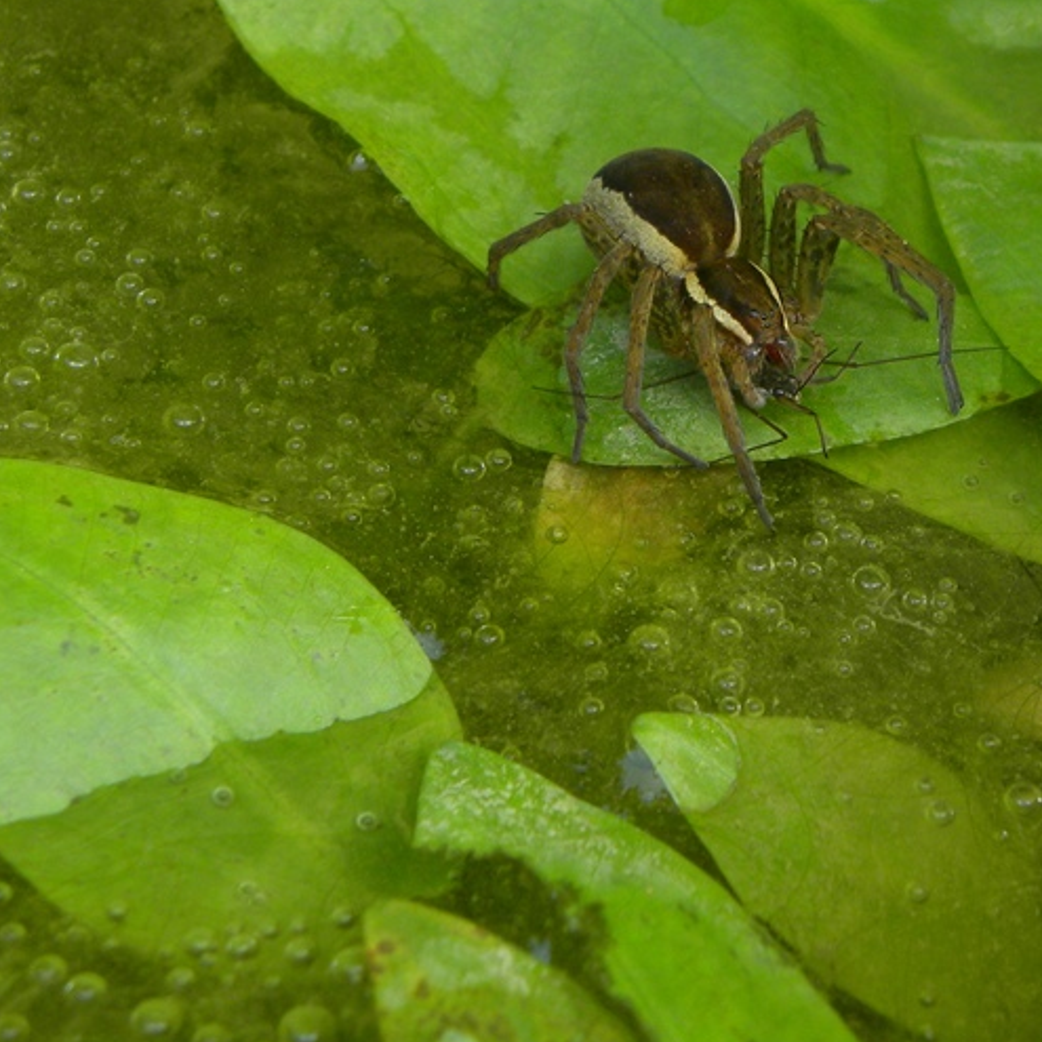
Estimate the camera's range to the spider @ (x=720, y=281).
About 20.6cm
